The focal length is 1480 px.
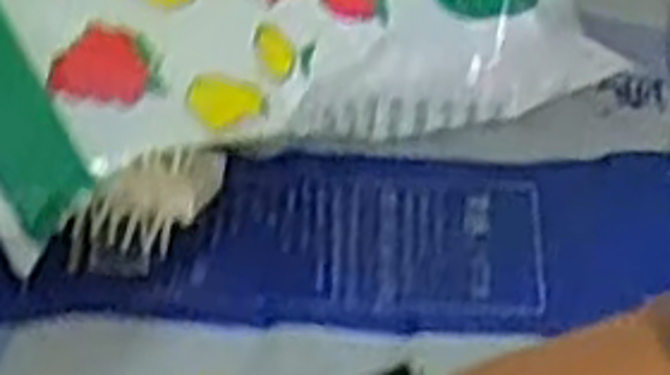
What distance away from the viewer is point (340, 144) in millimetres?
823

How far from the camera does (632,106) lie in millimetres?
850

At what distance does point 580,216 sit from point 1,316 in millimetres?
326

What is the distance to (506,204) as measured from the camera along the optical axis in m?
0.81

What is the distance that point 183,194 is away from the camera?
0.76m

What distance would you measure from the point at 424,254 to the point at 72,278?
179mm

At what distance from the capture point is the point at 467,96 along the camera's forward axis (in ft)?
2.76

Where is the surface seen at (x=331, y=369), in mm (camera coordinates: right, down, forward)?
(-1, 87, 717)

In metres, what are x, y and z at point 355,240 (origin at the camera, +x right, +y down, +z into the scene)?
(0.011, 0.028, 0.783)

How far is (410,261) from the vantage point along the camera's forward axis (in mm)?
778

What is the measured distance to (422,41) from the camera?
2.658 ft

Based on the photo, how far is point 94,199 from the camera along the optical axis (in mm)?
755

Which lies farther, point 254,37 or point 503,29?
point 503,29

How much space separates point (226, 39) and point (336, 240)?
12.0 cm

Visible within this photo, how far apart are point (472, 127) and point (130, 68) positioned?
0.673 ft

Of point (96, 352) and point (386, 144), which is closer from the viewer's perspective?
point (96, 352)

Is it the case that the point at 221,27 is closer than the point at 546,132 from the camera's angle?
Yes

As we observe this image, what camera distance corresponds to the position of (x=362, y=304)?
765mm

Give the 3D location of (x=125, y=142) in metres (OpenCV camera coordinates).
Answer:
(-0.100, -0.022, 0.731)

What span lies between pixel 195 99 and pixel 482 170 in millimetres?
177

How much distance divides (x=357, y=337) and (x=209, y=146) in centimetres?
11.8
